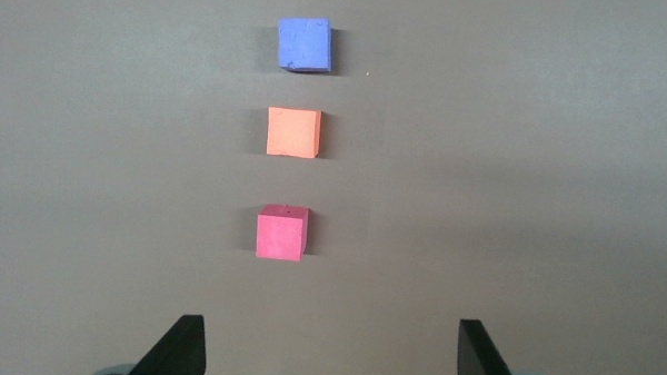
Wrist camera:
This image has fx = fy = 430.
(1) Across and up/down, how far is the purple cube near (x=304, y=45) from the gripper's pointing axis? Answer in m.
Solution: Left by 0.058 metres and up by 0.195 metres
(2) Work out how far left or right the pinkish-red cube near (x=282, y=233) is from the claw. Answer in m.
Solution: Left by 0.091 metres
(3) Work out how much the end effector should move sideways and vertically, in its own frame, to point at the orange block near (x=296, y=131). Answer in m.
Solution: Left by 0.070 metres and up by 0.090 metres
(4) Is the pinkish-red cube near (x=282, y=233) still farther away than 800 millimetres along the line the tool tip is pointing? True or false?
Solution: False
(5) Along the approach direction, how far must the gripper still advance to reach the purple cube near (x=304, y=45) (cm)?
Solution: 38.1 centimetres
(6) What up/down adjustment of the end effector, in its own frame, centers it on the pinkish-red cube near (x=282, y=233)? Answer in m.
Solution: Down by 0.042 metres
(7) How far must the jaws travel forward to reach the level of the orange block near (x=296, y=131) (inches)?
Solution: 15.3 inches
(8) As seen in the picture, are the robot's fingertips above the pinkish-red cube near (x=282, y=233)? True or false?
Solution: False
